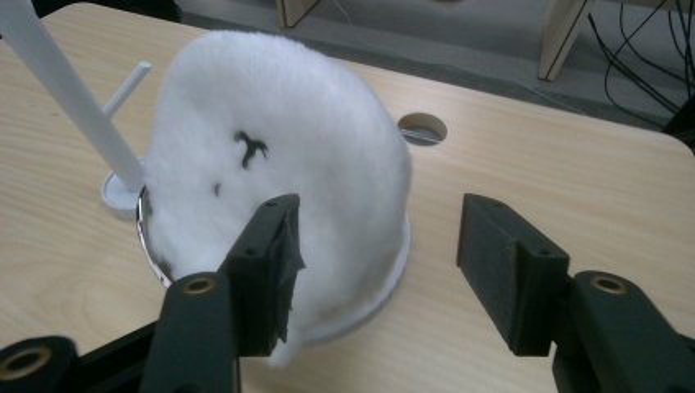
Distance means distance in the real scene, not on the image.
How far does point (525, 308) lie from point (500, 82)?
1577 millimetres

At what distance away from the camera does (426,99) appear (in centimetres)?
37.5

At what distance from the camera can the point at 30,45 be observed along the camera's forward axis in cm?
19.6

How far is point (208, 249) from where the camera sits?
167 millimetres

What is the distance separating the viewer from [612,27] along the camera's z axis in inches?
62.23

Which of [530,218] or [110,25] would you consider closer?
[530,218]

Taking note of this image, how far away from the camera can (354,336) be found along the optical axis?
0.768 ft

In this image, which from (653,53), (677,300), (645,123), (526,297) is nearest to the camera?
(526,297)

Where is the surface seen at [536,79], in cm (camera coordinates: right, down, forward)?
(78.2, -48.1, 145.8)

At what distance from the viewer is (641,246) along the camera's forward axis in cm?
27.3

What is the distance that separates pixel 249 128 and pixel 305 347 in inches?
5.85

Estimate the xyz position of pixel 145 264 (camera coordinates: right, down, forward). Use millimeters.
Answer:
(-151, 51, 265)

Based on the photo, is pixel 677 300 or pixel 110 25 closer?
pixel 677 300

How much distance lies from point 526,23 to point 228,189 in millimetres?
1995

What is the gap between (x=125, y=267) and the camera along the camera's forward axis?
264mm

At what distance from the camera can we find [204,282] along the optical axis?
6.9 centimetres

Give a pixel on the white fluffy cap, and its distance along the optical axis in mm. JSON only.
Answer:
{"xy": [269, 164], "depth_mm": 154}

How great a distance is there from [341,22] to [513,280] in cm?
187.2
